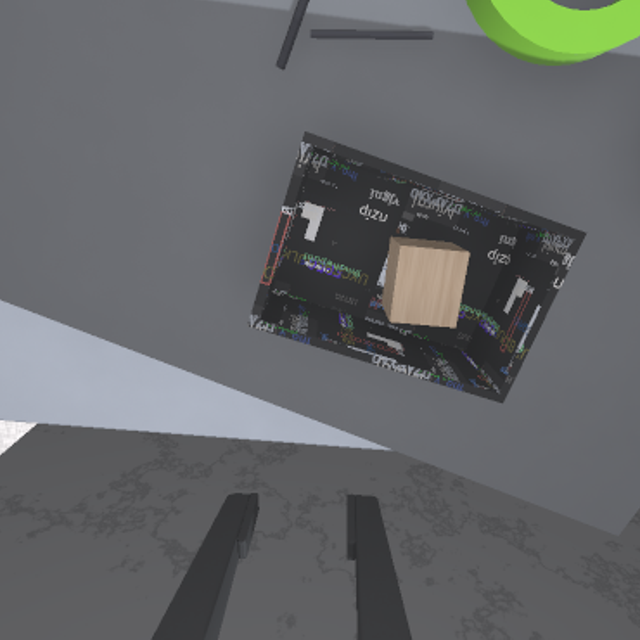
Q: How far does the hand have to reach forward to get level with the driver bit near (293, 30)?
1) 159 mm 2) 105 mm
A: 1
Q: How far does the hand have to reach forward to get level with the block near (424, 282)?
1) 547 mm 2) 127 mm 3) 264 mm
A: 2
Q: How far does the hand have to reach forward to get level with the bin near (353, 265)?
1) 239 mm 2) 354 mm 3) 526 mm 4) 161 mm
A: 4
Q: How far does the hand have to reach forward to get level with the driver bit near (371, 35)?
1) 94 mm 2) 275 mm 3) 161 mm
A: 3
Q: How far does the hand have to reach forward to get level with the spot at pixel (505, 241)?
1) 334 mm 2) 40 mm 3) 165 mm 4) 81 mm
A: 3
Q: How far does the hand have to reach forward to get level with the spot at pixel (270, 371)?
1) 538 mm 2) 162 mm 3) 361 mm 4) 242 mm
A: 2
